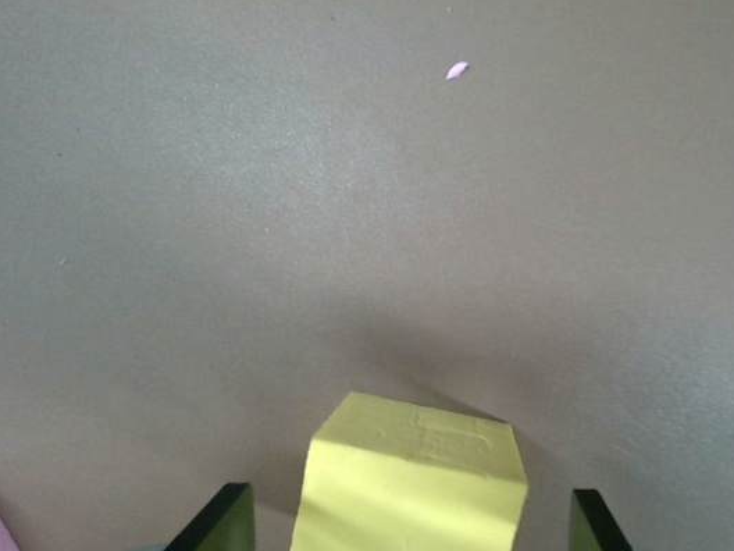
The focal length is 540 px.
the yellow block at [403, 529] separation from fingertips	8 millimetres
